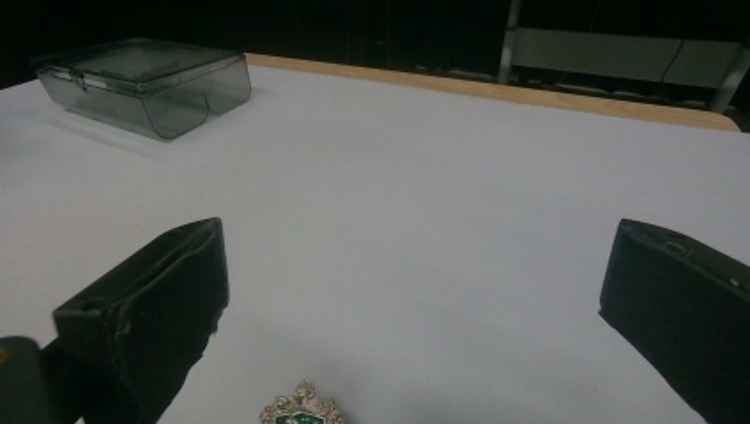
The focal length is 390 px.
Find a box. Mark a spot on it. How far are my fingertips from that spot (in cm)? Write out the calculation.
Where the fingertips would meet: pixel (404, 234), depth ≈ 11.2 cm
Box: pixel (144, 83), depth ≈ 32.4 cm
Ahead = object depth − fingertip depth = 32.4 − 11.2 = 21.2 cm
Right of the fingertips ≈ -20.4 cm
Down from the fingertips ≈ -11.5 cm
Straight-line distance = √(ahead² + right² + down²) = √(21.2² + (-20.4)² + (-11.5)²) = 31.6 cm
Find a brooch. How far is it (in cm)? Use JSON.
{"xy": [308, 407], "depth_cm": 15.7}
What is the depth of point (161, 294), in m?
0.06
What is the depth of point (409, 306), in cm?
19.7
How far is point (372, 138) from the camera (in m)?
0.34
